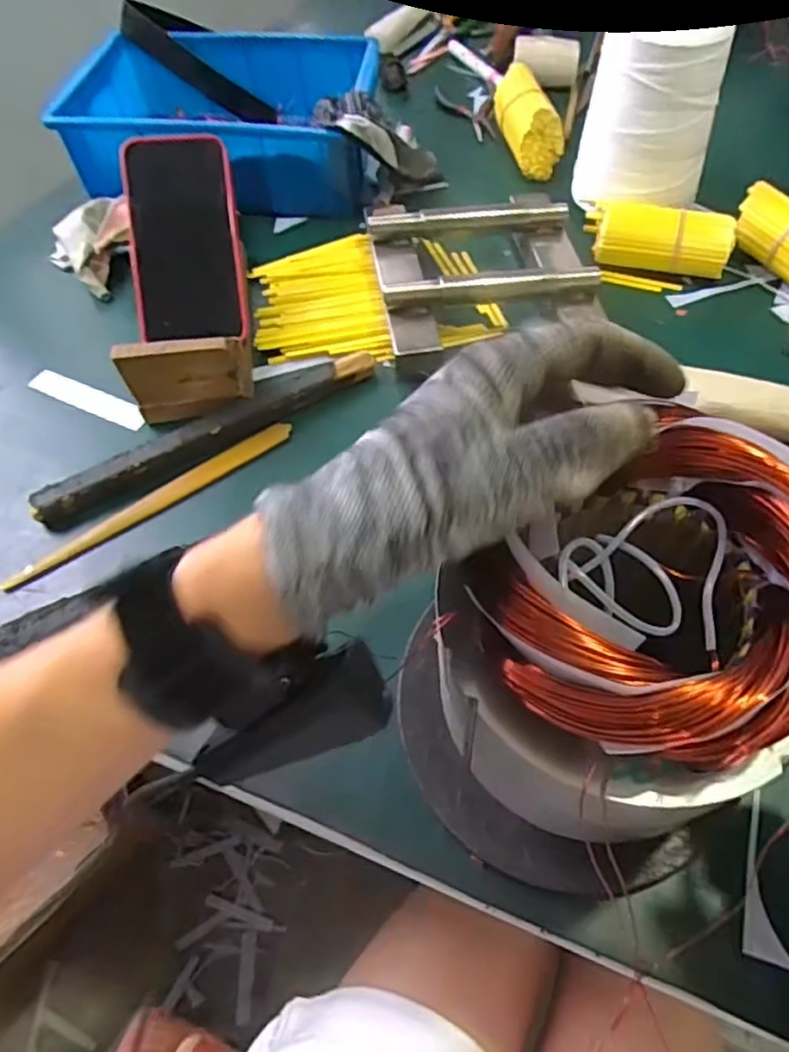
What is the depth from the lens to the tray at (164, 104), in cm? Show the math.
Edges: (63, 85), (374, 94)
Real span parallel to the image plane ≈ 31.8 cm
Span in the image = √((374 − 63)² + (94 − 85)²) = 311 px
Focal length ≈ 670 px
Depth = focal length × real span ÷ span in the image = 670 × 31.8 ÷ 311 = 68.5 cm
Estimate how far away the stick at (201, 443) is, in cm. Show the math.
Edges: (34, 519), (367, 355)
Real span parallel to the image plane ≈ 27.5 cm
Span in the image = √((367 − 34)² + (519 − 355)²) = 371 px
Depth = focal length × real span ÷ span in the image = 670 × 27.5 ÷ 371 = 49.7 cm
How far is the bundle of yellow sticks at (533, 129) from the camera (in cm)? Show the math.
Edges: (501, 77), (551, 177)
Real span parallel to the image plane ≈ 12.1 cm
Span in the image = √((551 − 501)² + (177 − 77)²) = 112 px
Depth = focal length × real span ÷ span in the image = 670 × 12.1 ÷ 112 = 72.4 cm
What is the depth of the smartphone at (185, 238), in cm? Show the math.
Edges: (173, 136), (197, 339)
Real span parallel to the image plane ≈ 16.0 cm
Span in the image = √((197 − 173)² + (339 − 136)²) = 204 px
Depth = focal length × real span ÷ span in the image = 670 × 16.0 ÷ 204 = 52.5 cm
